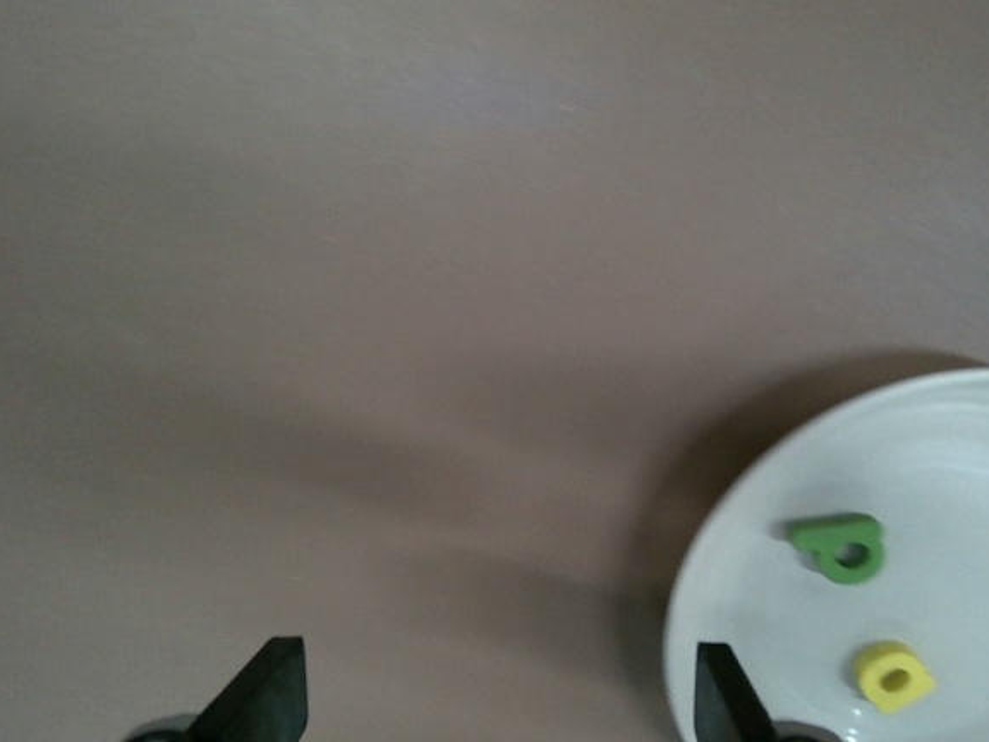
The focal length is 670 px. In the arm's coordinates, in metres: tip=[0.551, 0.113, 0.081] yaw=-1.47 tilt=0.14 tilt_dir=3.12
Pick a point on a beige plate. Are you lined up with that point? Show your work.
Beige plate: pixel (958, 481)
Going straight down, the gripper lands at: (522, 516)
Offset right in the picture ≈ 0.156 m
Offset up in the picture ≈ 0.015 m
Picture right, in the arm's axes = (cos(yaw), sin(yaw)) = (cos(-1.47), sin(-1.47)) = (0.101, -0.995)
Picture up, in the arm's axes = (-sin(yaw), cos(yaw)) = (0.995, 0.101)
Move = offset right × picture right + offset up × picture up = 0.156 × (0.101, -0.995) + 0.015 × (0.995, 0.101) = (0.031, -0.154) m
New position = tip + move = (0.551, 0.113) + (0.031, -0.154) = (0.582, -0.041) m
Length of the move = √(0.031² + (-0.154)²) = 0.157 m
Lined up (within 0.02 m)? 0.157 ≥ 0.02, so no
